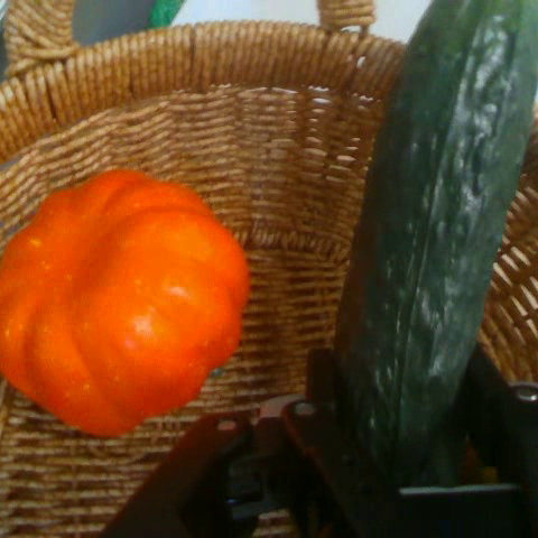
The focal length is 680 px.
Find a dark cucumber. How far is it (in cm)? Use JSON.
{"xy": [452, 139], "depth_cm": 14.0}
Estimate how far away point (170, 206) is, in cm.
19.4
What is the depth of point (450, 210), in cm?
14.2
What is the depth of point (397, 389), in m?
0.148
